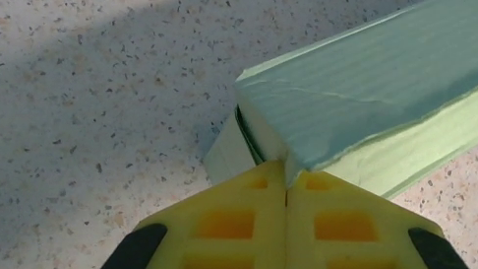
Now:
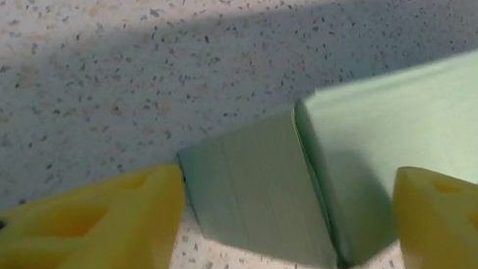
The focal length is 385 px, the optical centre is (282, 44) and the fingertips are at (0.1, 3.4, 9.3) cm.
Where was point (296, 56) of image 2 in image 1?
[317, 4]
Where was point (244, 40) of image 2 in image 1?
out of view
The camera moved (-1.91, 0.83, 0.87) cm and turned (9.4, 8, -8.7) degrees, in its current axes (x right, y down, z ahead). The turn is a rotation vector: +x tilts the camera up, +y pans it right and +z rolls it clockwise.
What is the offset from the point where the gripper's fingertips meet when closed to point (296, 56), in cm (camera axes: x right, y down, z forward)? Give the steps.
Same point in image 1: (317, 4)
Lens distortion: small
Without the rotation = (317, 4) rotated by (-9.4, -8, 8.7) degrees = (264, 69)
Parallax in x = 264 − 296 = -32 px
Pixels from centre = 264 − 282 = -18 px
Depth = (focal length × move right − pixels from centre × move ahead) ÷ parallax = (385 × (-1.91) − (-18) × 0.87) ÷ (-32) = (-735.35 − (-15.66)) ÷ (-32) = -719.69 ÷ (-32) = 22.5 cm
Right of the camera = (x − centre x) × depth ÷ focal length = (296 − 282) × 22.5 ÷ 385 = 0.8 cm
Down from the camera = (y − centre y) × depth ÷ focal length = (56 − 44) × 22.5 ÷ 385 = 0.7 cm
From the fingertips = (right, down, depth) − fingertips = (0.8, 0.7, 22.5) − (0.1, 3.4, 9.3) = (0.7, -2.7, 13.2) cm
Between the fingers? no
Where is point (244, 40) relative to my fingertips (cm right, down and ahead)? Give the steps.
Same point in image 1: out of view, so can't triangulate
Estimated depth ≈ 21.2 cm
Right of the camera = (x − centre x) × depth ÷ focal length = (244 − 282) × 21.2 ÷ 385 = -2.1 cm
Down from the camera = (y − centre y) × depth ÷ focal length = (40 − 44) × 21.2 ÷ 385 = -0.2 cm
From the fingertips = (right, down, depth) − fingertips = (-2.1, -0.2, 21.2) − (0.1, 3.4, 9.3) = (-2.2, -3.6, 11.9) cm
Between the fingers? no
